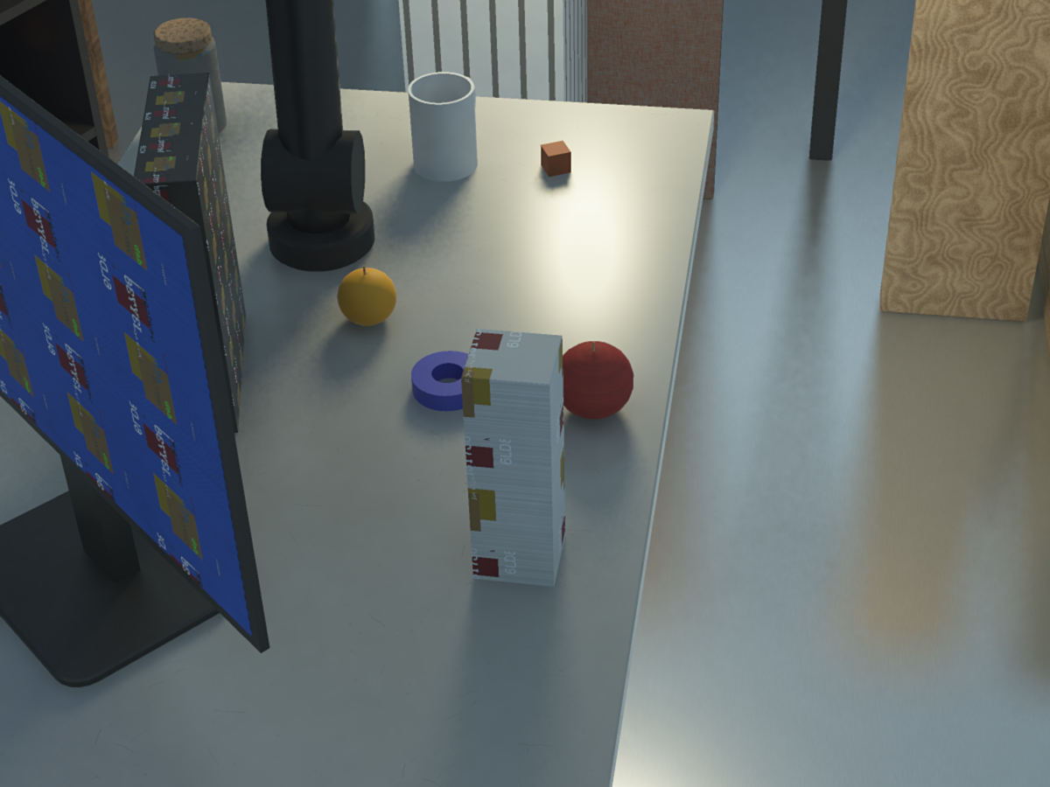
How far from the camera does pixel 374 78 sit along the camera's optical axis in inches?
164.90

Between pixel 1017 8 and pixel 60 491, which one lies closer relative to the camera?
pixel 60 491

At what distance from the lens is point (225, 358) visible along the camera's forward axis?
64.62 inches

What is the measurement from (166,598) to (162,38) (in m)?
0.81

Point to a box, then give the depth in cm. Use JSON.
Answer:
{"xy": [514, 455], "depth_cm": 143.8}

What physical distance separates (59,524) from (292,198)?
0.46 m

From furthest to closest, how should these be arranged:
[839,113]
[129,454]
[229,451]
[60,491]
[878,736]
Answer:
1. [839,113]
2. [878,736]
3. [60,491]
4. [129,454]
5. [229,451]

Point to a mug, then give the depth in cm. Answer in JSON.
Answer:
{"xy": [443, 126], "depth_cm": 199.9}

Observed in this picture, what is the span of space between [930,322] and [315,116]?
1.85 meters

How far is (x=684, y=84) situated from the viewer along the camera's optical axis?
3.58 metres

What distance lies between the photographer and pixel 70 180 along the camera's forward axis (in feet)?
3.83

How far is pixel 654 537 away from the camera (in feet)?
9.62

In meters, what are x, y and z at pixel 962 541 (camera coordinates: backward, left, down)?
(-2.907, -0.718, 0.243)

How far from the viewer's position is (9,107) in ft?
3.93

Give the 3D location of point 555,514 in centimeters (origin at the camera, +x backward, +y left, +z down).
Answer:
(-149.0, -2.5, 10.2)

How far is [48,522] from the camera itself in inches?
62.63

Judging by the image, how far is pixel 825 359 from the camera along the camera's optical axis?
3.30 m

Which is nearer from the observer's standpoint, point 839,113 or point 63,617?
point 63,617

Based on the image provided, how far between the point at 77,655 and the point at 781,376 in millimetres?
2001
